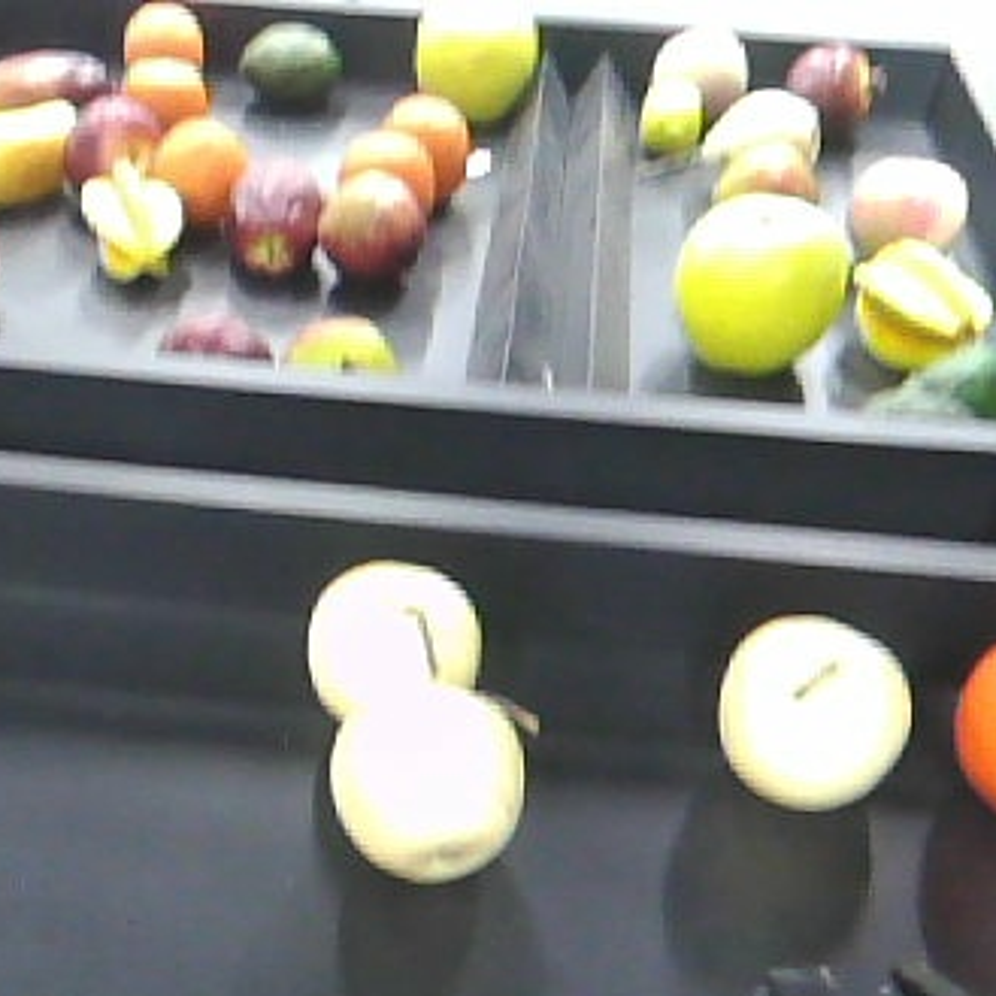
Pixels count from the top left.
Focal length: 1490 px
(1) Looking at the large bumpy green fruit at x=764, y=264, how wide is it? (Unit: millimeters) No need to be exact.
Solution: It measures about 106 millimetres.
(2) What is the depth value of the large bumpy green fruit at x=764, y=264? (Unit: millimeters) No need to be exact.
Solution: Roughly 933 millimetres.
